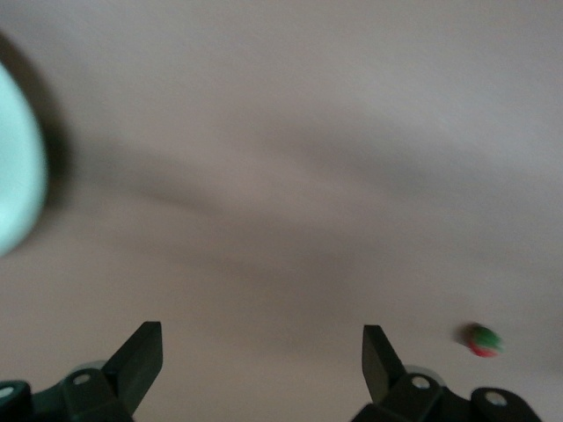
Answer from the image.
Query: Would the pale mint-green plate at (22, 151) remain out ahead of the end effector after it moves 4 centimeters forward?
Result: yes
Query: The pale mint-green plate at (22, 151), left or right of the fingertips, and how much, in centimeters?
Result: 17.8 to the left
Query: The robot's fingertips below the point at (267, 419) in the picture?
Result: no
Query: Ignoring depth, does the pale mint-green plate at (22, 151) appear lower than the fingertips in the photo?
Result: no
